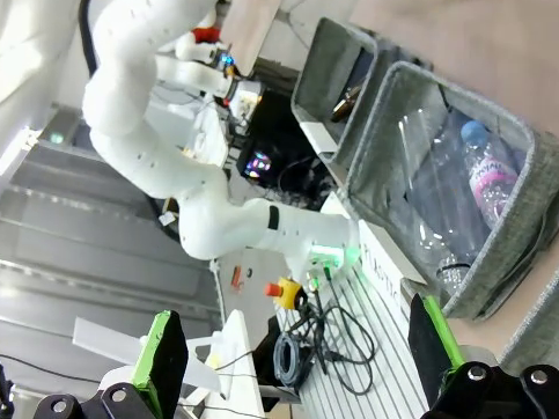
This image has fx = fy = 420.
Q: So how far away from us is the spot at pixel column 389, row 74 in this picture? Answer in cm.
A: Approx. 53.1 centimeters.
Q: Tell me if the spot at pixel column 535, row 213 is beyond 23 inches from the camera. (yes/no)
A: No.
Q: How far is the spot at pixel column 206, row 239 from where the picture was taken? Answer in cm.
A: Approx. 85.3 centimeters.
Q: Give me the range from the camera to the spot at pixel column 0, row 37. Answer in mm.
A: Approx. 2866 millimeters.
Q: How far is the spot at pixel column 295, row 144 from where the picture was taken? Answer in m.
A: Approx. 2.377 meters.
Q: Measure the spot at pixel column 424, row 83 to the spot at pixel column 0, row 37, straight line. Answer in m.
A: Approx. 3.748 meters.
